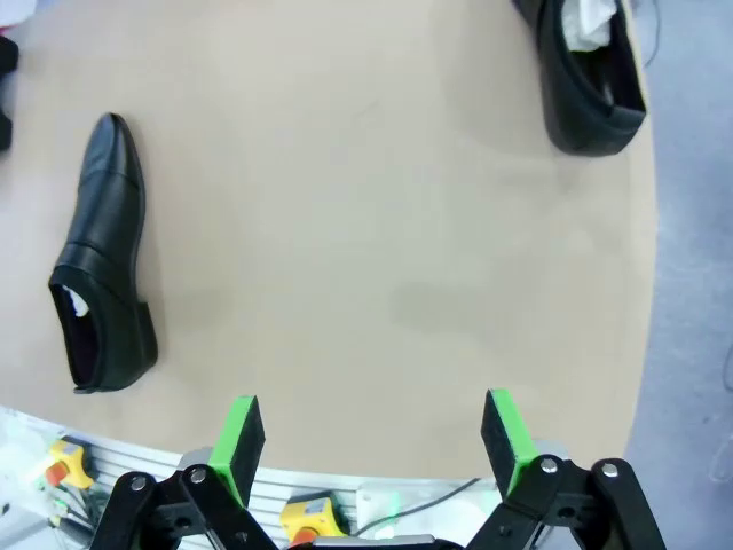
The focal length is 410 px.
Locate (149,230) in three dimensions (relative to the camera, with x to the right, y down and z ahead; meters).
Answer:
(-0.216, -0.052, 0.374)

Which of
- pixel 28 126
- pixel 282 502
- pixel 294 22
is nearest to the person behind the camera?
pixel 294 22

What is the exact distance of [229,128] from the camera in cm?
34.7

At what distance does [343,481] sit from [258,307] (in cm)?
31.6

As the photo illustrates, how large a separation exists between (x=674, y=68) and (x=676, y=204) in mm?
480

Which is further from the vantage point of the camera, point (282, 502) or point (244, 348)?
point (282, 502)

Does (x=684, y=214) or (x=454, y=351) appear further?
(x=684, y=214)

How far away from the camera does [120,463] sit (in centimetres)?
60.5

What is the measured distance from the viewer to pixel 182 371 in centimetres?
39.4

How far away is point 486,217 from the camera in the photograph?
1.085 ft

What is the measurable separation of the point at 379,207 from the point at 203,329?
0.671 ft

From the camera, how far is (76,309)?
334 mm

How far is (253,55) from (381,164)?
160 millimetres

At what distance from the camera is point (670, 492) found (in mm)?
1212

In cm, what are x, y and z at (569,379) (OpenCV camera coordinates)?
(18.5, 8.8, 34.3)

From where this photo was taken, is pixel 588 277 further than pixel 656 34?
No

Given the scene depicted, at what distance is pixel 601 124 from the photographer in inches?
8.99

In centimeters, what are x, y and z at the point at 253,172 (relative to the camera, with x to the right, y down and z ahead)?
(-10.0, -9.8, 35.1)

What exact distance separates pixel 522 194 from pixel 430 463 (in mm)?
262

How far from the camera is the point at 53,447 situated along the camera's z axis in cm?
57.4

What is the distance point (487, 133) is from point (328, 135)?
0.13 meters

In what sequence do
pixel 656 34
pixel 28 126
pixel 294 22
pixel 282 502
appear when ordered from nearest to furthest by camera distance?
pixel 294 22, pixel 28 126, pixel 282 502, pixel 656 34

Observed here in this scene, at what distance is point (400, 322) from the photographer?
355 millimetres
